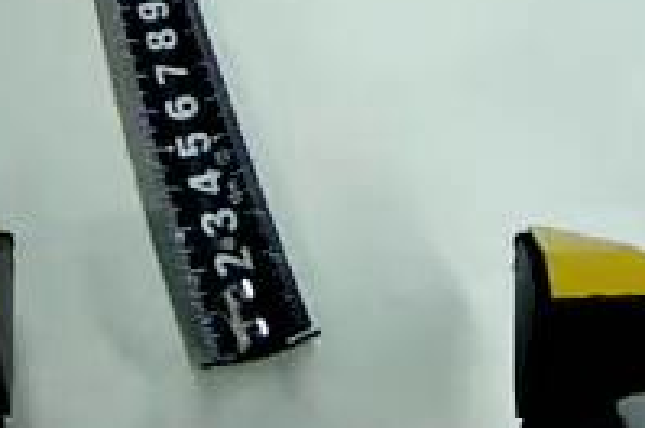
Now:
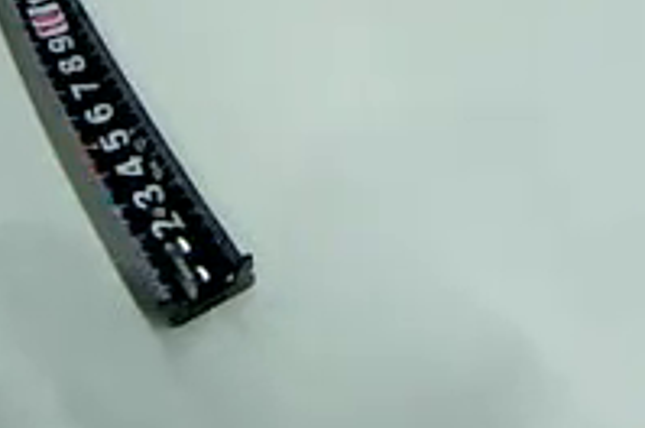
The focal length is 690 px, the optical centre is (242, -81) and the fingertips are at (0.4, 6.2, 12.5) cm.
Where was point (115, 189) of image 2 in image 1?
[182, 207]
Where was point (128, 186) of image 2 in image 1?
[198, 205]
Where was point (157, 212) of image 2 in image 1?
[225, 243]
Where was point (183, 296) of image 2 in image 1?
[232, 348]
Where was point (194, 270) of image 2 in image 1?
[252, 321]
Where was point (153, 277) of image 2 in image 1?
[206, 320]
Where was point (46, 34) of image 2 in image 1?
out of view
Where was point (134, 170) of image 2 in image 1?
[209, 186]
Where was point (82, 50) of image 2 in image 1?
[176, 23]
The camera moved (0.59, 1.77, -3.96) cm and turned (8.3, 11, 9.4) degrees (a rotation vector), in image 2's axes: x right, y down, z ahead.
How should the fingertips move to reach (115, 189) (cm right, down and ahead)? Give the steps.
Match in image 1: (182, 207)
Lens distortion: large, but it mostly cancels out here
With the camera's turn undone = (182, 207) rotated by (-8.3, -11, -9.4) degrees = (98, 362)
Parallax in y = 362 - 189 = 173 px
Pixels from centre = 362 - (-81) = 443 px
Depth = (focal length * move down - pixels from centre * move ahead) / parallax = (690 * 1.77 - 443 * (-3.96)) / 173 = (1221.3 - (-1754.28)) / 173 = 2975.58 / 173 = 17.2 cm
Right of the camera ~ -3.4 cm
Down from the camera ~ 7.2 cm
Offset = (right, down, depth) - fingertips = (-3.4, 7.2, 17.2) - (0.4, 6.2, 12.5) = (-3.8, 1.0, 4.7) cm
Is that point where the fingertips would close? no
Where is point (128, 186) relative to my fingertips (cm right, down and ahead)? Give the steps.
Match in image 1: (198, 205)
Lens distortion: large, but it mostly cancels out here
With the camera's turn undone = (198, 205) rotated by (-8.3, -11, -9.4) degrees = (115, 355)
Parallax in y = 355 - 186 = 169 px
Pixels from centre = 355 - (-81) = 436 px
Depth = (focal length * move down - pixels from centre * move ahead) / parallax = (690 * 1.77 - 436 * (-3.96)) / 169 = (1221.3 - (-1726.56)) / 169 = 2947.86 / 169 = 17.4 cm
Right of the camera ~ -3.1 cm
Down from the camera ~ 7.2 cm
Offset = (right, down, depth) - fingertips = (-3.1, 7.2, 17.4) - (0.4, 6.2, 12.5) = (-3.5, 1.0, 4.9) cm
Is that point where the fingertips would close? no
